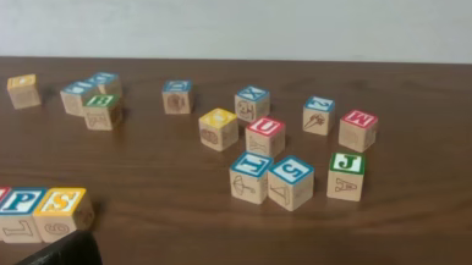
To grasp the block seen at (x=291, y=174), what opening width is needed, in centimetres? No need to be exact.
4 centimetres

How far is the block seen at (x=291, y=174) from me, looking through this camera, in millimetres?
Depth: 338 millimetres.

